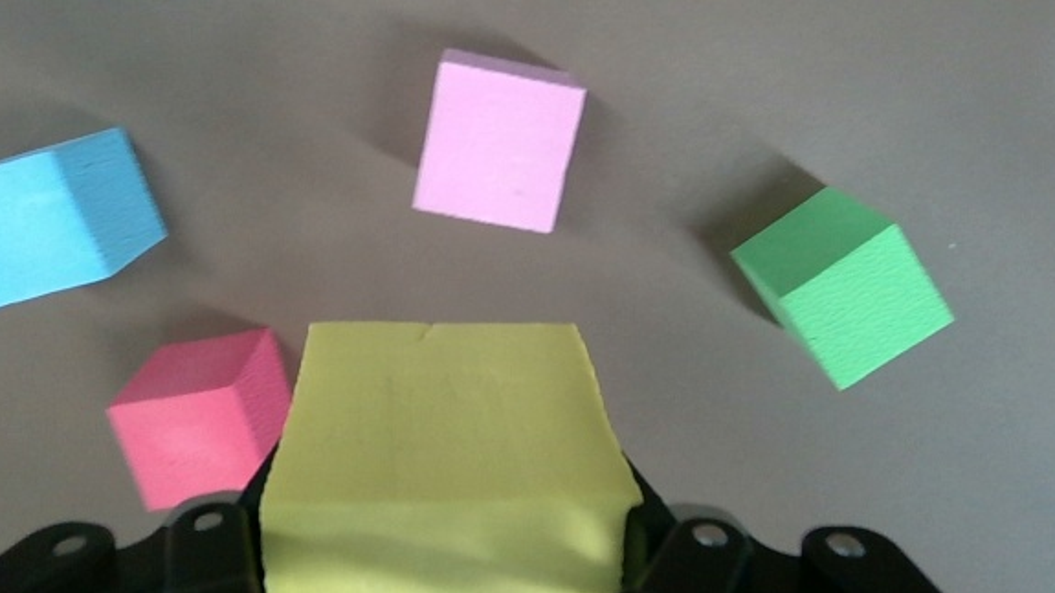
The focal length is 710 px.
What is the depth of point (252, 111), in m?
0.348
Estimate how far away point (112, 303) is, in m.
0.377
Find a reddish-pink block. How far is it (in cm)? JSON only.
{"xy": [200, 415], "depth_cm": 33.2}
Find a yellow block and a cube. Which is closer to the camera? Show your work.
Yellow block: at (448, 496), depth ≈ 11.2 cm
Cube: at (505, 116), depth ≈ 29.1 cm
Compare the depths: 11.2 < 29.1
Answer: yellow block
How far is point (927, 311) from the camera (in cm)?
32.0
